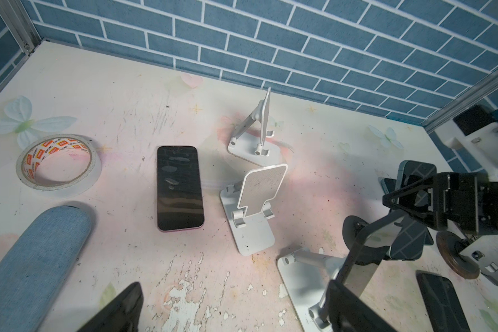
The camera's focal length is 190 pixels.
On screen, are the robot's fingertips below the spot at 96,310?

No.

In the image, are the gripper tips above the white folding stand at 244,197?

No.

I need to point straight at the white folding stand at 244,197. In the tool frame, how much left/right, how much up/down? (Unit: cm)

The gripper should go 1.9cm to the right and 4.7cm down.

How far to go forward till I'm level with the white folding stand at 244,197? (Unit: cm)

16.0cm more.

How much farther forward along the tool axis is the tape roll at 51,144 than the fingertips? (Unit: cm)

22.2cm in the pointing direction.

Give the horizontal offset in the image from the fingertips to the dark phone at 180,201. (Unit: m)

About 0.083m to the left.

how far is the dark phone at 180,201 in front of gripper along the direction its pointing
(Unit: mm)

Approx. 198mm.

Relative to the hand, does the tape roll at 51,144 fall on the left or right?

Left, judging by the image.

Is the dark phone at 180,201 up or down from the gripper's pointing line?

To aim directly at the dark phone at 180,201, the end effector must shift, in its own frame, down.

